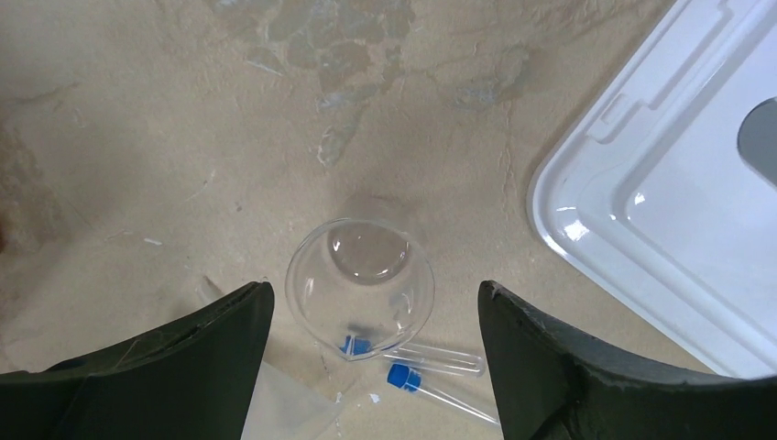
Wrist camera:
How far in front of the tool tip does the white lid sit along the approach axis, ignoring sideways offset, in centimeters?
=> Approximately 6.0 centimeters.
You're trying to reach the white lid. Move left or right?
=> Right.
